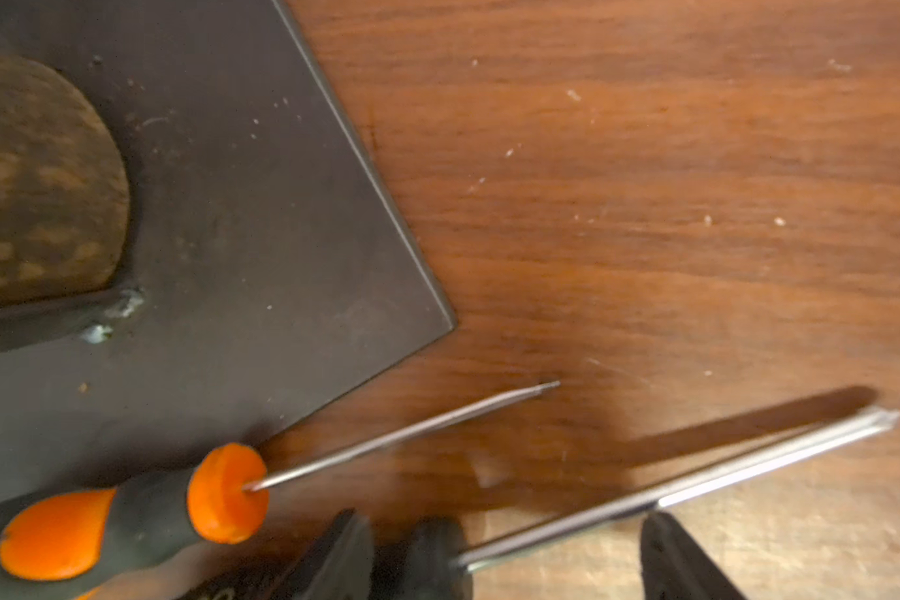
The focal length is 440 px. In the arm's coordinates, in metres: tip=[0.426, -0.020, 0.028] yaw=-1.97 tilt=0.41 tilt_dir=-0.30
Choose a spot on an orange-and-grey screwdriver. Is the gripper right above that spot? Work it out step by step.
Orange-and-grey screwdriver: at (76, 537)
Spot straight below the gripper: (502, 488)
Error right in the image ≈ -0.090 m
Error up in the image ≈ -0.001 m
Image right, in the arm's axes = (cos(yaw), sin(yaw)) = (cos(-1.97), sin(-1.97)) = (-0.389, -0.921)
Image up, in the arm's axes = (-sin(yaw), cos(yaw)) = (0.921, -0.389)
Move = error right × image right + error up × image up = -0.090 × (-0.389, -0.921) + (-0.001) × (0.921, -0.389) = (0.034, 0.083) m
Target = tip + move = (0.426, -0.020) + (0.034, 0.083) = (0.460, 0.063) m
Length of the move = √(0.034² + 0.083²) = 0.090 m
Lined up (within 0.02 m)? 0.090 ≥ 0.02, so no
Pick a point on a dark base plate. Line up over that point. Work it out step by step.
Dark base plate: at (198, 185)
Spot straight below the gripper: (502, 488)
Error right in the image ≈ -0.069 m
Error up in the image ≈ 0.069 m
Image right, in the arm's axes = (cos(yaw), sin(yaw)) = (cos(-1.97), sin(-1.97)) = (-0.389, -0.921)
Image up, in the arm's axes = (-sin(yaw), cos(yaw)) = (0.921, -0.389)
Move = error right × image right + error up × image up = -0.069 × (-0.389, -0.921) + 0.069 × (0.921, -0.389) = (0.090, 0.037) m
Target = tip + move = (0.426, -0.020) + (0.090, 0.037) = (0.516, 0.017) m
Length of the move = √(0.090² + 0.037²) = 0.097 m
Lined up before moving (within 0.02 m)? 0.097 ≥ 0.02, so no
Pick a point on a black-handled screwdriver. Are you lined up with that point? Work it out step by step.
Black-handled screwdriver: at (673, 489)
Spot straight below the gripper: (502, 488)
Error right in the image ≈ 0.040 m
Error up in the image ≈ 0.001 m
Image right, in the arm's axes = (cos(yaw), sin(yaw)) = (cos(-1.97), sin(-1.97)) = (-0.389, -0.921)
Image up, in the arm's axes = (-sin(yaw), cos(yaw)) = (0.921, -0.389)
Move = error right × image right + error up × image up = 0.040 × (-0.389, -0.921) + 0.001 × (0.921, -0.389) = (-0.015, -0.037) m
Target = tip + move = (0.426, -0.020) + (-0.015, -0.037) = (0.411, -0.057) m
Length of the move = √((-0.015)² + (-0.037)²) = 0.040 m
Lined up (within 0.02 m)? 0.040 ≥ 0.02, so no
